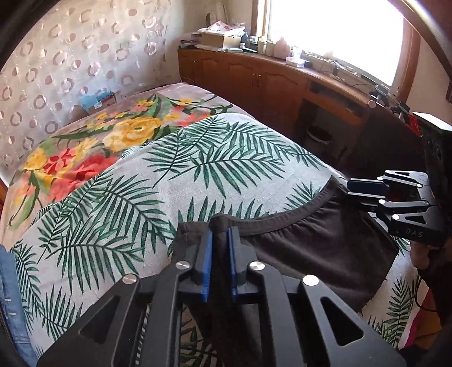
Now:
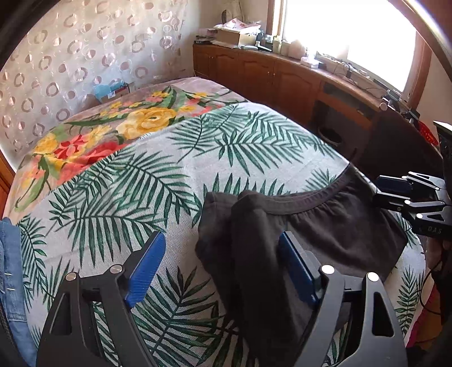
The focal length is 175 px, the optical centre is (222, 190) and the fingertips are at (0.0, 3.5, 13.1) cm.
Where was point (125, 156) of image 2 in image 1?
[104, 181]
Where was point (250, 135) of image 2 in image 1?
[228, 151]
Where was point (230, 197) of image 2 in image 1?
[203, 225]
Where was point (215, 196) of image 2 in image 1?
[187, 226]
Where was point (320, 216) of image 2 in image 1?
[299, 233]
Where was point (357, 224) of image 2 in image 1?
[341, 239]
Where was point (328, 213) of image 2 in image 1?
[308, 229]
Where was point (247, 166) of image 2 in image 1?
[223, 187]
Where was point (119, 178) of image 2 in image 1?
[99, 205]
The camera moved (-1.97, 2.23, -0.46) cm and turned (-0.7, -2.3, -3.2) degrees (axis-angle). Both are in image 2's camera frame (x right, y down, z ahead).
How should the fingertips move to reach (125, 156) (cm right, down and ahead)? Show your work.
Same point in image 1: (104, 181)
Lens distortion: too large to triangulate
Estimated depth ≈ 20.7 cm
Right of the camera ≈ -12.9 cm
Down from the camera ≈ -4.6 cm
From the fingertips = (right, down, depth) - fingertips = (-12.9, -4.6, 20.7) - (0.0, 3.5, 13.1) = (-12.9, -8.1, 7.6) cm
Is that point where the fingertips would close? no
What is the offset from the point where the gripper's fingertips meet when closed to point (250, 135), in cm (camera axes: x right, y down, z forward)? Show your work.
Same point in image 1: (228, 151)
Lens distortion: too large to triangulate
Estimated depth ≈ 23.8 cm
Right of the camera ≈ 4.1 cm
Down from the camera ≈ -7.8 cm
From the fingertips = (right, down, depth) - fingertips = (4.1, -7.8, 23.8) - (0.0, 3.5, 13.1) = (4.1, -11.3, 10.7) cm
Is that point where the fingertips would close? no
